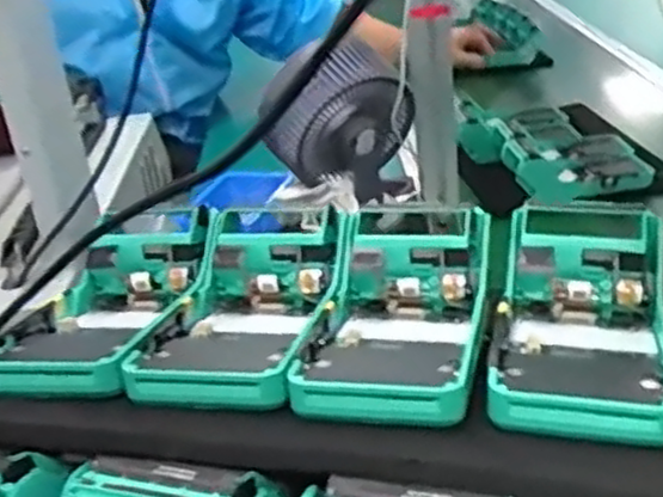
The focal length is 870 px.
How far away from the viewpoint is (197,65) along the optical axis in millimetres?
1411

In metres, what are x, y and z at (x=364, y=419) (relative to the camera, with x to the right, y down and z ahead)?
(0.013, 0.069, 0.349)

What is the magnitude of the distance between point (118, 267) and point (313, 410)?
0.649 ft

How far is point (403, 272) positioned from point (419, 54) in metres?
0.521

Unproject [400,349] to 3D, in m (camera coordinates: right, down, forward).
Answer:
(0.033, 0.048, 0.416)

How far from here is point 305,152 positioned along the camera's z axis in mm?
912

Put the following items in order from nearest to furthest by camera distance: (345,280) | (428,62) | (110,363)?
(110,363)
(345,280)
(428,62)

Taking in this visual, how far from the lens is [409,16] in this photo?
35.02 inches

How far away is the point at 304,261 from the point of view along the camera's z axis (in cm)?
47.5

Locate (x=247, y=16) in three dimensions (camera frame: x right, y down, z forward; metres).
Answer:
(-0.142, -0.393, 1.465)

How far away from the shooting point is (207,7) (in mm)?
1464

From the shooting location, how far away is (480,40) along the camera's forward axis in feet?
5.324

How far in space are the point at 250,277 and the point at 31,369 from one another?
0.450ft

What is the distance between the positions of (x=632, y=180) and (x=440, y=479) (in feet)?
2.692

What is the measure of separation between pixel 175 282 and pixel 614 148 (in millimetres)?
790

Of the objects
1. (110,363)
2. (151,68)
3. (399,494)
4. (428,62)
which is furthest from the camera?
(151,68)

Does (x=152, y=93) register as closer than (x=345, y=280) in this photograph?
No

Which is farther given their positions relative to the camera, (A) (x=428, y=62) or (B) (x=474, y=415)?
(A) (x=428, y=62)

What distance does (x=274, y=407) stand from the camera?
0.364 metres

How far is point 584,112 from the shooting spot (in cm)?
129.7

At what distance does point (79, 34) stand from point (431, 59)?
2.055 ft

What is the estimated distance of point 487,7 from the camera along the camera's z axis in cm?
184.1

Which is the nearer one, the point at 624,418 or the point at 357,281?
the point at 624,418
